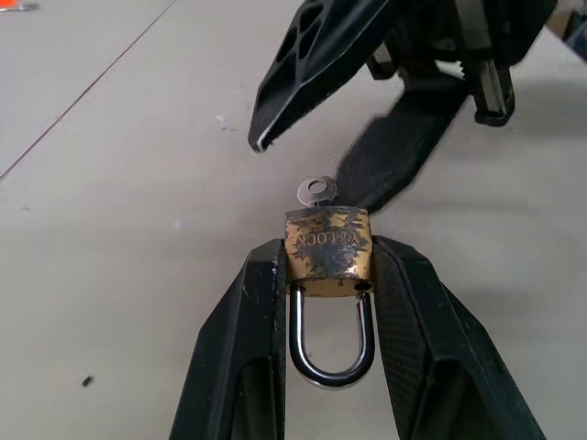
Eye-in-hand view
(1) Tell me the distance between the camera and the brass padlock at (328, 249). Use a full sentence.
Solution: The brass padlock at (328, 249) is at a depth of 9.1 cm.
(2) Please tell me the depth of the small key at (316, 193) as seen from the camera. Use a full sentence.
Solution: The small key at (316, 193) appears at a camera distance of 10.5 cm.
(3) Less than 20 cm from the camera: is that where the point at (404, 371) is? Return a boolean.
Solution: true
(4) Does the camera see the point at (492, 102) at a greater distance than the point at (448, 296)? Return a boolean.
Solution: true
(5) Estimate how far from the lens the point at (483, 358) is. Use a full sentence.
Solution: The distance from the camera to the point at (483, 358) is 5.9 cm.
